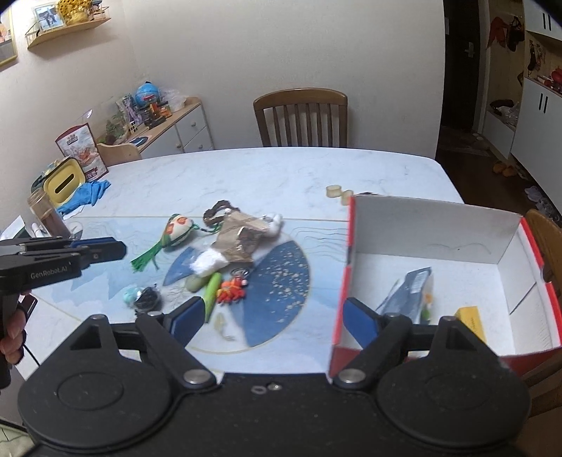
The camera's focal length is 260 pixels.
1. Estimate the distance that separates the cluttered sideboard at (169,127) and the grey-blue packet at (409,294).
1132 mm
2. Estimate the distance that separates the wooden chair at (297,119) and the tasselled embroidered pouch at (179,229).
998 mm
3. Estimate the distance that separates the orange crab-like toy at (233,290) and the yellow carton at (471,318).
332 mm
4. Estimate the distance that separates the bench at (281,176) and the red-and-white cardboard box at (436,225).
370 mm
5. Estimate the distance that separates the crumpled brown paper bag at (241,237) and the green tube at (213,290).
92 mm
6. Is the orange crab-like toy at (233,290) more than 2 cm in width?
Yep
